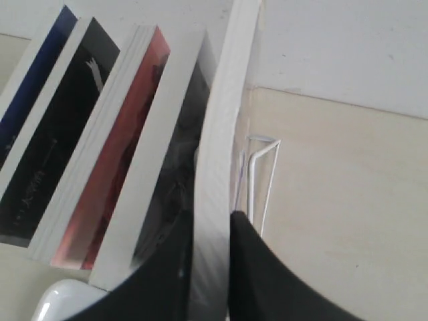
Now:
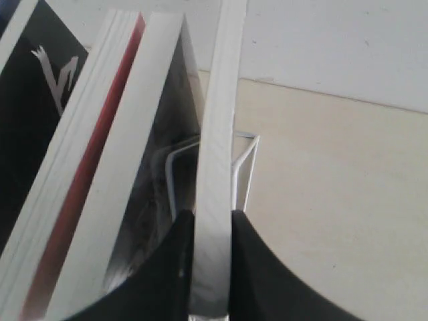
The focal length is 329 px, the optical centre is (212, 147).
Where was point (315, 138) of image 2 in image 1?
[338, 146]
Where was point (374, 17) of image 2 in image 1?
[397, 32]
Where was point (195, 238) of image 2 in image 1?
moved
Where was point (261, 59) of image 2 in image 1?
[287, 70]
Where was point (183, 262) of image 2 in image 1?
on the gripper
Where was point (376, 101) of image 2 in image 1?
[400, 112]
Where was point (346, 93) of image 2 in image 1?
[370, 104]
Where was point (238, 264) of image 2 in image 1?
on the gripper
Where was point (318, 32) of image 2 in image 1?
[343, 45]
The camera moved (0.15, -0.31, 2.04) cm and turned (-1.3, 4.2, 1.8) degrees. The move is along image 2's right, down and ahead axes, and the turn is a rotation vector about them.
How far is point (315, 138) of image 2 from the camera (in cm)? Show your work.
Match in image 1: (338, 146)
Lens distortion: small
Without the rotation = (338, 146) rotated by (1.3, -4.2, -1.8) degrees = (311, 135)
Parallax in x = 311 − 315 = -4 px, too small to triangulate
Depth ≈ 35.1 cm
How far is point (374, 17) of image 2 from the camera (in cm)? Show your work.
Match in image 1: (397, 32)
Lens distortion: small
Without the rotation = (397, 32) rotated by (1.3, -4.2, -1.8) degrees = (364, 23)
Parallax in x = 364 − 374 = -10 px
Pixels from centre = 364 − 212 = 152 px
Depth = (focal length × move right − pixels from centre × move ahead) ÷ parallax = (329 × 0.15 − 152 × 2.04) ÷ (-10) = (49.35 − 310.08) ÷ (-10) = -260.73 ÷ (-10) = 26.1 cm
